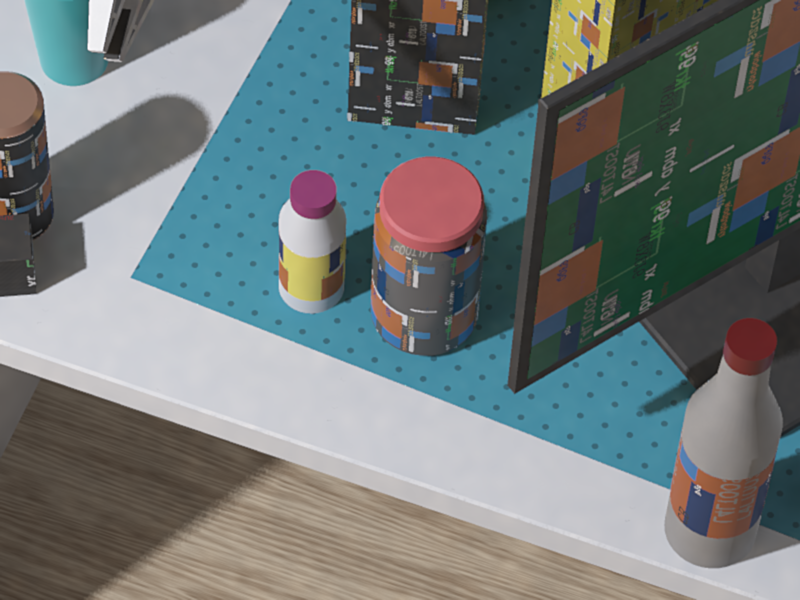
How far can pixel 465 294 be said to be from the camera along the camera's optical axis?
90.37 inches

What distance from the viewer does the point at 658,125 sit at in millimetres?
2061

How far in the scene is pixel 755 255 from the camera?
2360 millimetres

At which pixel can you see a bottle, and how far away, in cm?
(312,244), 229.5 cm

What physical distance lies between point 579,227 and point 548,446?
10.10 inches

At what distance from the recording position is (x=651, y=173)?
210.3cm

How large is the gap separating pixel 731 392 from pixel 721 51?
8.44 inches

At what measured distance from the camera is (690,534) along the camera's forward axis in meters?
2.24

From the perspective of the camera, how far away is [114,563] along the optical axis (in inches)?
125.40

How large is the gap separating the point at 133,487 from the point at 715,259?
109.0cm

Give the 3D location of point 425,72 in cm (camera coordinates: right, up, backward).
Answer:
(1.7, 15.4, -239.1)

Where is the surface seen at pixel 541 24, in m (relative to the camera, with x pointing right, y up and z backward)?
(0.100, 0.195, -2.500)

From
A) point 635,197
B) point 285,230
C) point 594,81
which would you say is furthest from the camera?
point 285,230

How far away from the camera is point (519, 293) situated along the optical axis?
2133 millimetres

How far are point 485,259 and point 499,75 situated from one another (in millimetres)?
155

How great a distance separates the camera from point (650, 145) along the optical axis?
2.07m

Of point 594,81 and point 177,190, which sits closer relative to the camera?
point 594,81
